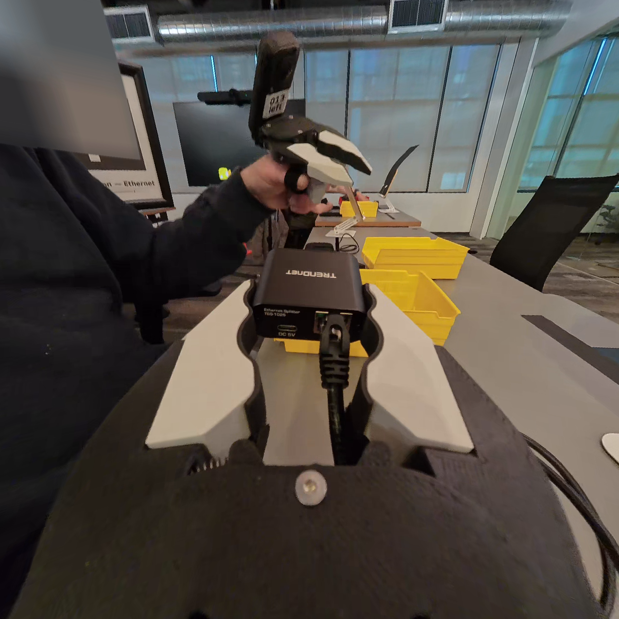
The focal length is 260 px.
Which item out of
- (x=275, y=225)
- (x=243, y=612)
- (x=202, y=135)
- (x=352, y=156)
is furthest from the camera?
(x=202, y=135)

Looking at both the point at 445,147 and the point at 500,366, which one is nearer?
the point at 500,366

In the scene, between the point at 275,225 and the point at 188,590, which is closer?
the point at 188,590

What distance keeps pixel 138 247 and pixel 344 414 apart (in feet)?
1.465

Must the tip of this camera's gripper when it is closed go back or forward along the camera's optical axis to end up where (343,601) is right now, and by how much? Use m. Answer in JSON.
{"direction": "back", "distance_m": 0.115}

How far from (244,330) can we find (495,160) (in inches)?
226.87

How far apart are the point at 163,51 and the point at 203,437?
6005 millimetres

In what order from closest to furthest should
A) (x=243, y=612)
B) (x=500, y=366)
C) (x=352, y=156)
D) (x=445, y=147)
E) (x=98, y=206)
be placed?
(x=243, y=612), (x=352, y=156), (x=98, y=206), (x=500, y=366), (x=445, y=147)

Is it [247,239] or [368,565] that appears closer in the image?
[368,565]

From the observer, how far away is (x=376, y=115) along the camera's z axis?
433.9 centimetres

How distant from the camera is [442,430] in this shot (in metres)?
0.064

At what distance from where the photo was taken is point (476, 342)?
1.668ft

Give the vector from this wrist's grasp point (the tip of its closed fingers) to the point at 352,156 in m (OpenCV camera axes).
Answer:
(0.053, -0.175, 0.169)

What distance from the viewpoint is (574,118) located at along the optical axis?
4006mm

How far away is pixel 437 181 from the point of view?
470.5 cm

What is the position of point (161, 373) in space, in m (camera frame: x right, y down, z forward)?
(-0.044, 0.019, 0.078)

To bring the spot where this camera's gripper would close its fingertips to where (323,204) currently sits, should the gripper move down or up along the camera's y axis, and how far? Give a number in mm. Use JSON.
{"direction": "up", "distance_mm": 139}

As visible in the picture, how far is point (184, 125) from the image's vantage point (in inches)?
131.99

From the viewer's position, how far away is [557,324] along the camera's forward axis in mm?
569

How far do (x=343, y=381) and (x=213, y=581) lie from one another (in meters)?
0.072

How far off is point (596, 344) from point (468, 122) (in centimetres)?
535.1

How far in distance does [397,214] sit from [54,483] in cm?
236.6

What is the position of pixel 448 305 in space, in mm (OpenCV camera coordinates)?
(226, -6, 420)

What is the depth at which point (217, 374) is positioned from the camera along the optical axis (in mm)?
78

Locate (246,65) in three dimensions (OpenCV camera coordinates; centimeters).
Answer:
(-99.6, -386.7, 412.3)

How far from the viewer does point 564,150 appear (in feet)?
13.742

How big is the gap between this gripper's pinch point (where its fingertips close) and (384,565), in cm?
12.5
